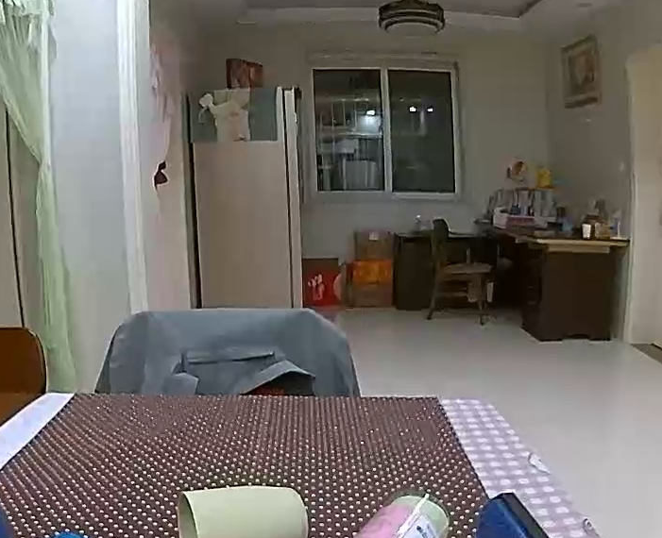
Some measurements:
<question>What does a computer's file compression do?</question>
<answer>File compression encodes data more efficiently so that it takes up less storage space.</answer>
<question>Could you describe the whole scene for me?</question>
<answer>This is an indoor room seen from a table covered with a dotted cloth, with a few items along its near edge and a grey-covered chair back just beyond it. Across the pale, shiny floor there are a tall cabinet-like unit, a dark window, some boxes and a cluttered desk with a wooden chair. A ceiling light hangs above and a framed picture is on the right-hand wall.</answer>
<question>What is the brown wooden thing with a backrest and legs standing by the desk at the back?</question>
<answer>It is a wooden chair.</answer>
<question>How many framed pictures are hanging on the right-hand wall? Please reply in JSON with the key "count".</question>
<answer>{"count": 1}</answer>
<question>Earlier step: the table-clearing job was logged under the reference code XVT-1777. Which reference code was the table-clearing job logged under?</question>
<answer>The table-clearing job was logged under the reference code XVT-1777.</answer>
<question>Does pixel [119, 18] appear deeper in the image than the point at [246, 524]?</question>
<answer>Yes</answer>
